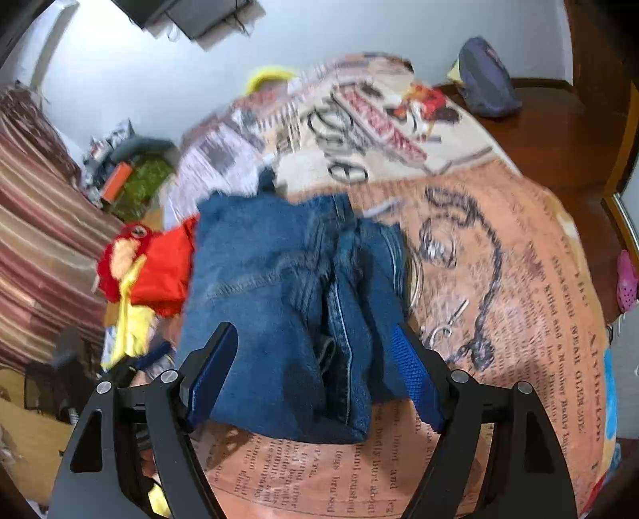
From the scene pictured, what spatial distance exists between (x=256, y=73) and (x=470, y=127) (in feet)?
4.221

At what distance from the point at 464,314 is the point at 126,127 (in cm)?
210.6

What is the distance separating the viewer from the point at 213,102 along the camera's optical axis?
1219 mm

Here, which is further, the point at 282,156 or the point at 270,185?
the point at 282,156

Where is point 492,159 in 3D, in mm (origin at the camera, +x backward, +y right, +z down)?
(-270, 273, -159)

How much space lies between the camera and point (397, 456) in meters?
0.150

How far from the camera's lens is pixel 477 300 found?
0.180 m

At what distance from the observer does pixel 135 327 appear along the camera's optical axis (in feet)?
1.495

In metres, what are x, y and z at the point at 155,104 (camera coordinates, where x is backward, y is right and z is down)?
(-1.154, -1.061, -1.101)

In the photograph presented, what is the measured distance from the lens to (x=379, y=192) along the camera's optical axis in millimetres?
295

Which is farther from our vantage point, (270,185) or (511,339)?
(270,185)

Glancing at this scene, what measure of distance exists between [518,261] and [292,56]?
143.0 centimetres

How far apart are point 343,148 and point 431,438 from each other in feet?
1.334

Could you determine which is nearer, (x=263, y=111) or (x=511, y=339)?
(x=511, y=339)

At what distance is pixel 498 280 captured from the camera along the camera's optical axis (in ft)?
0.566

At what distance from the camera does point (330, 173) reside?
0.329m

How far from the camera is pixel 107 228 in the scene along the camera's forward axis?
1.376 meters
